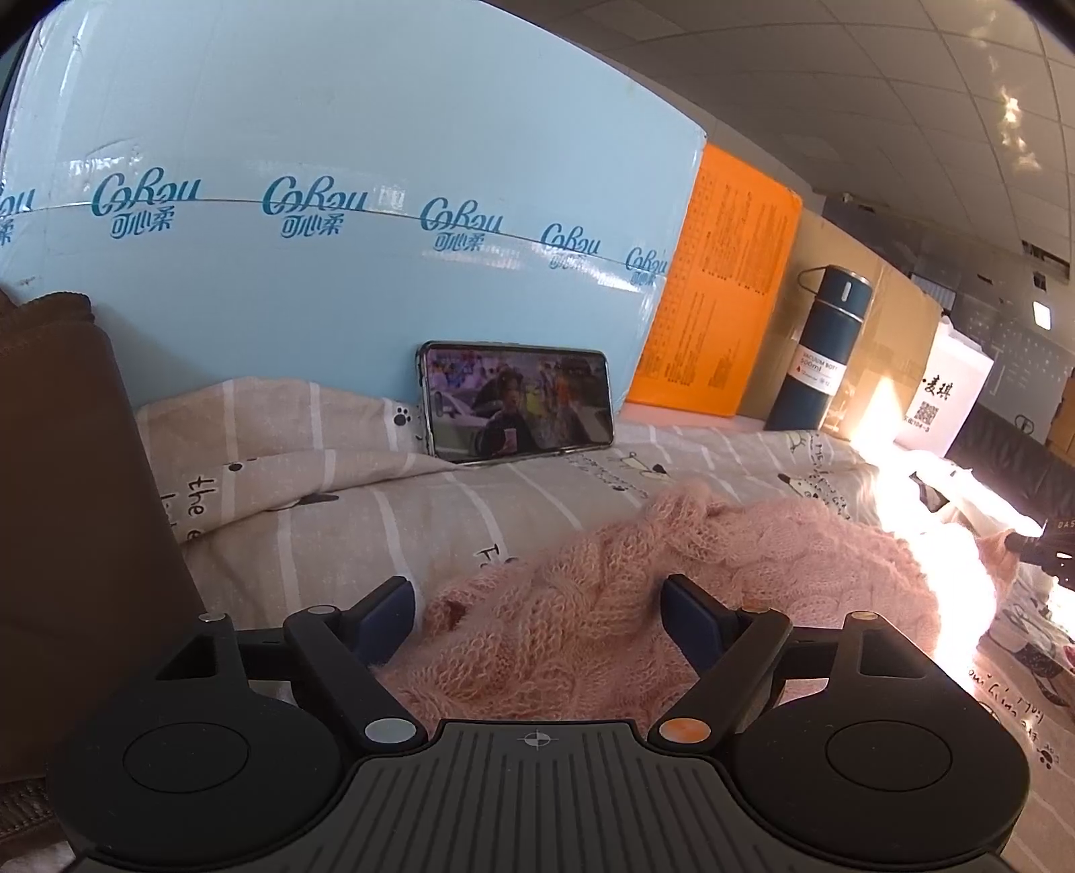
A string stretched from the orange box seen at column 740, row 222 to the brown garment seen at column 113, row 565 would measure 0.530 m.
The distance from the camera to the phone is 0.299 m.
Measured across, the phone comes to 0.071 m.
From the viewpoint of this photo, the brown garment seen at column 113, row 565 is 0.091 m away.
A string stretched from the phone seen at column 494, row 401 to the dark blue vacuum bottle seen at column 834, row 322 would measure 0.393 m.
